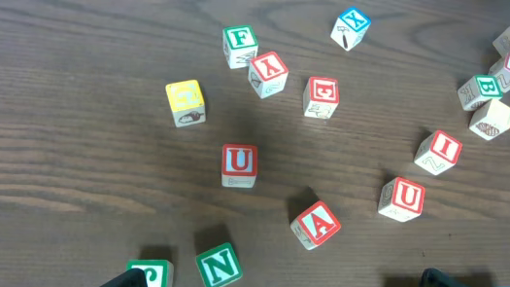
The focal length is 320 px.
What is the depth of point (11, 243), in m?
0.25
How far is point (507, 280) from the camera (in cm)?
31.5
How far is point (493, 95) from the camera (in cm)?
36.1
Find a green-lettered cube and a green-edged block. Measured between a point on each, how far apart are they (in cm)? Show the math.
Green-lettered cube: at (482, 90), depth ≈ 36.1 cm
Green-edged block: at (218, 263), depth ≈ 24.5 cm
Difference in the image plane ≈ 32.7 cm
Depth difference = 36.1 - 24.5 = 11.6 cm
Total distance = √(difference in the image plane² + depth difference²) = √(32.7² + 11.6²) = 34.7 cm
